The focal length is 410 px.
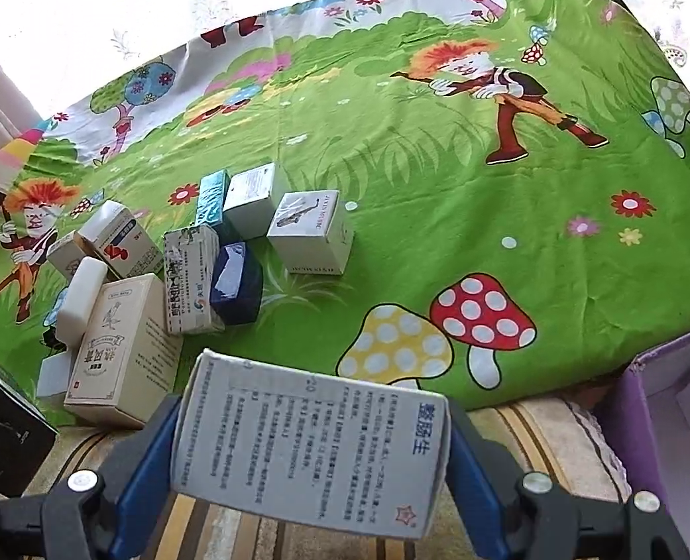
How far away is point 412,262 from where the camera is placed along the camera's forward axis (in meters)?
0.263

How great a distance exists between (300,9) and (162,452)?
675 mm

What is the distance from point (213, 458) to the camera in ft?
0.299

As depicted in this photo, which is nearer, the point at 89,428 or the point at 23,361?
the point at 89,428

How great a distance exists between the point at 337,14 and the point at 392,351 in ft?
1.803

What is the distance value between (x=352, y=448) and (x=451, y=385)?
129mm

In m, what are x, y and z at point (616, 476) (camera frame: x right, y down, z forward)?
(0.128, 0.088, 0.142)

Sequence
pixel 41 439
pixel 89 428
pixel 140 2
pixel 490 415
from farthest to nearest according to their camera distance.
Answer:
pixel 140 2 → pixel 89 428 → pixel 490 415 → pixel 41 439

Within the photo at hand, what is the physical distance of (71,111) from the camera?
1.944ft

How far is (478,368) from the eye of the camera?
209 mm

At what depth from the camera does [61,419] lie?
0.254m

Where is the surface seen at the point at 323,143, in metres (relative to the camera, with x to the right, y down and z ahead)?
(-0.018, -0.128, 0.368)

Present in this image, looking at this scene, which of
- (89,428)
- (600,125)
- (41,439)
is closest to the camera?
(41,439)

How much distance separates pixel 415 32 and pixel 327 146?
268mm

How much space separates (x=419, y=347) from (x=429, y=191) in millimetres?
127

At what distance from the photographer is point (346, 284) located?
0.872 feet

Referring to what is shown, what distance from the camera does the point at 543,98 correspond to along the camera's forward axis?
337 mm

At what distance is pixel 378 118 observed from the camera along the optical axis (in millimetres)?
375

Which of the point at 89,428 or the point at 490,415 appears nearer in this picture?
the point at 490,415

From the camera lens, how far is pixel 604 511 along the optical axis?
6.5 centimetres

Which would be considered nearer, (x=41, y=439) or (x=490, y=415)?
(x=41, y=439)

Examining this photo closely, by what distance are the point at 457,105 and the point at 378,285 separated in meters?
0.215

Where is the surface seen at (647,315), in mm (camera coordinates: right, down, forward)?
(181, 19, 193)
